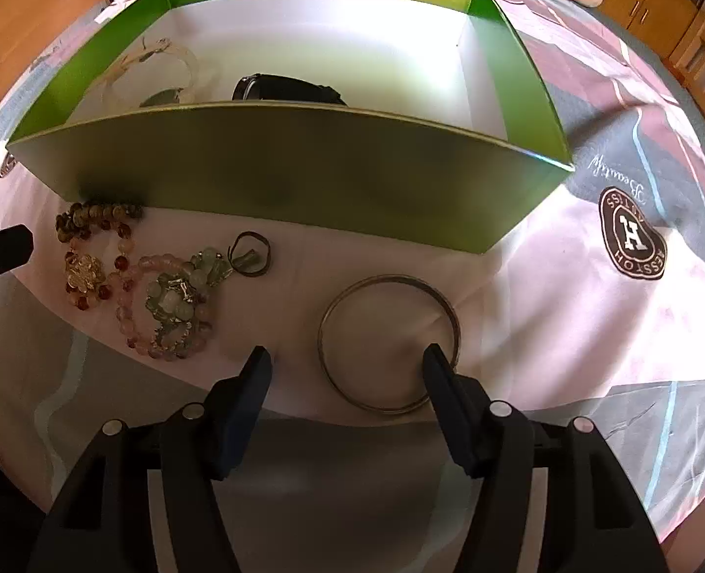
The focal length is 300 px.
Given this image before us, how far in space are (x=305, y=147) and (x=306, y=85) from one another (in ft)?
0.283

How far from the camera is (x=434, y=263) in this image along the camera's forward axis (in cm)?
13.4

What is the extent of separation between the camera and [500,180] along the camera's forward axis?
0.082 metres

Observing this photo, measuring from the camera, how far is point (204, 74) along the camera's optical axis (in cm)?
16.4

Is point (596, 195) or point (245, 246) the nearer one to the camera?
point (245, 246)

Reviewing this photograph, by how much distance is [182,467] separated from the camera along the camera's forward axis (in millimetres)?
54

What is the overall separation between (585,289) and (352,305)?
13.3 centimetres

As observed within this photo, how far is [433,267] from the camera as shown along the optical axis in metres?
0.133

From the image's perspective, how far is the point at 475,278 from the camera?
0.436 feet

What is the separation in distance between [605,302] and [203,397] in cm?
21.9

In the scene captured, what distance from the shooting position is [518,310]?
13.0 cm

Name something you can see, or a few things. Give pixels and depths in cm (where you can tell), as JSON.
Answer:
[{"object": "green box", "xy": [303, 175], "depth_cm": 9.7}, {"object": "metal bangle", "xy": [387, 342]}]

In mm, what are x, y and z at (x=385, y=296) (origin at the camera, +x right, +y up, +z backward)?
(14, -4, -129)

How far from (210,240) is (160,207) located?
0.133 ft

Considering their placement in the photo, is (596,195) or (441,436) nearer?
(441,436)

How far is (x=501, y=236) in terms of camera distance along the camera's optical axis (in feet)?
0.380

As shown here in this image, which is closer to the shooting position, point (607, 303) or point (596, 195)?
point (607, 303)

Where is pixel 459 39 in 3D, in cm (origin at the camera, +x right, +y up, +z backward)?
(9.0, 20.5, -17.8)
